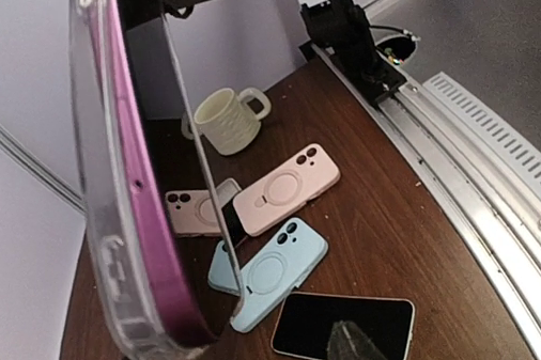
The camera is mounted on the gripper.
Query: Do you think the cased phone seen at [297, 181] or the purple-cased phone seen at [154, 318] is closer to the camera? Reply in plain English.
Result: The nearer one is the purple-cased phone.
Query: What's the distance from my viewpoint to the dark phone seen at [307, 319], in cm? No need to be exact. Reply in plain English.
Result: Somewhere near 35 cm.
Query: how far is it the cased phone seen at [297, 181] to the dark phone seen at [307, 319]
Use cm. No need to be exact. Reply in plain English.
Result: 20 cm
